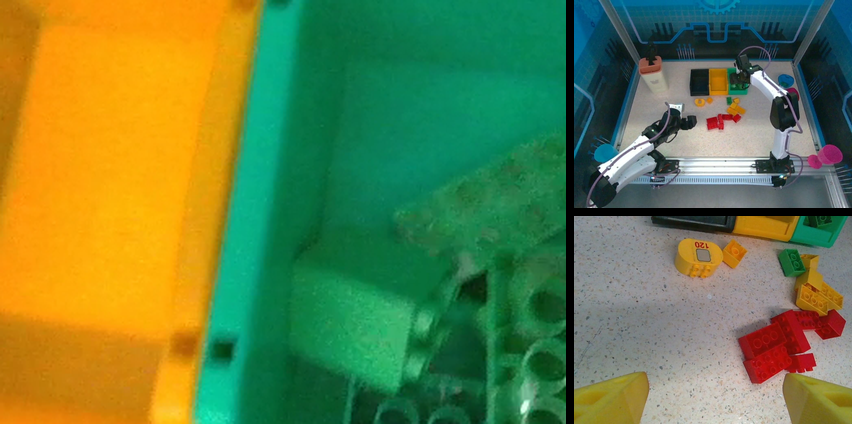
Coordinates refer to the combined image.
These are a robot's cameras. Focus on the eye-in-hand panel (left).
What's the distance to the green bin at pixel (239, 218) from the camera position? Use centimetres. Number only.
15.6
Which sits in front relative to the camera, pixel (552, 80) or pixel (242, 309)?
pixel (242, 309)
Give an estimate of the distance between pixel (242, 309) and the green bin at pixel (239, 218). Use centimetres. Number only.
2.2
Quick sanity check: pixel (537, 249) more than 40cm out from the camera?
nope
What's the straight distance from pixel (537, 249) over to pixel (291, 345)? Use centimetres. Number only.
8.7
